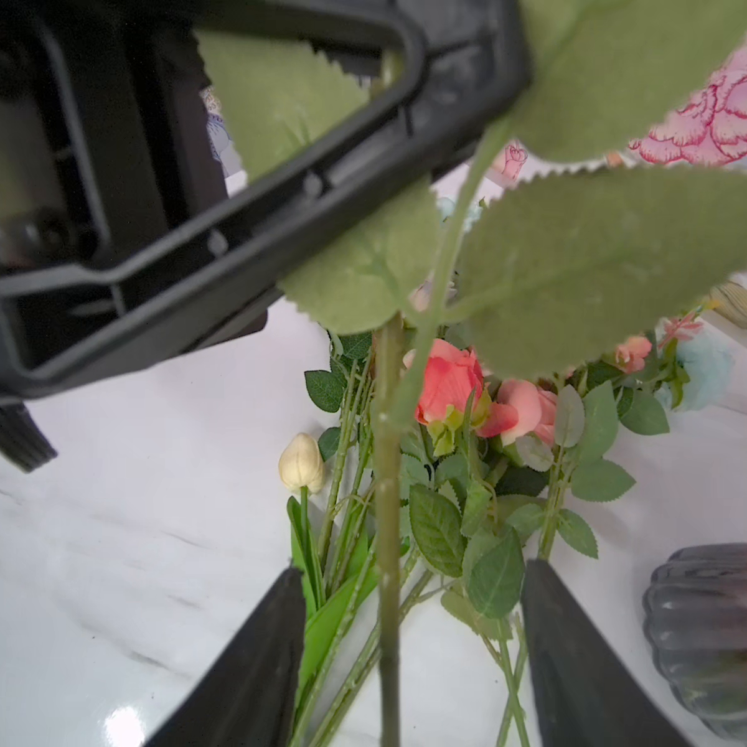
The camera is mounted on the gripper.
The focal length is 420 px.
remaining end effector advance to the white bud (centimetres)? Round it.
About 19 centimeters along the axis.

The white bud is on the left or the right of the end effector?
Confirmed: left.

